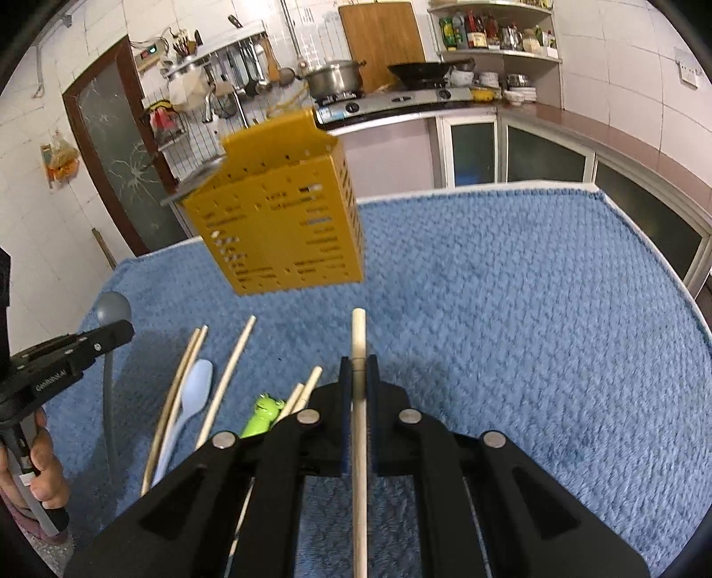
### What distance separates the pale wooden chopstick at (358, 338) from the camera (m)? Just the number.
0.130

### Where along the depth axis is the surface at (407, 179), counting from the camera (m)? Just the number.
1.168

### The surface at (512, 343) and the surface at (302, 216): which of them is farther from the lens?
surface at (302, 216)

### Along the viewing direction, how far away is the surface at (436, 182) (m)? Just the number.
1.196

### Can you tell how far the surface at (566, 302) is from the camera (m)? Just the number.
0.199

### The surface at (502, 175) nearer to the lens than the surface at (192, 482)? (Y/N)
N.

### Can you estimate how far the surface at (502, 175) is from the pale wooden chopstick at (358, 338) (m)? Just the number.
1.339

